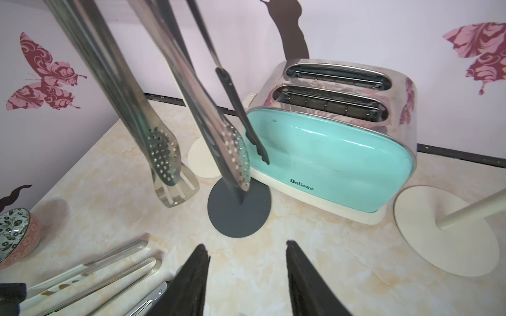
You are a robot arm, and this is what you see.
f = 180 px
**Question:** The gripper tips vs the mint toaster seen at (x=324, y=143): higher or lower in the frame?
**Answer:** Lower.

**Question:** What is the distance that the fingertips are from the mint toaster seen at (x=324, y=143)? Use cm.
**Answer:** 18.2 cm.

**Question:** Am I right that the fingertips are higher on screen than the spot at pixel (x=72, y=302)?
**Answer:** Yes.

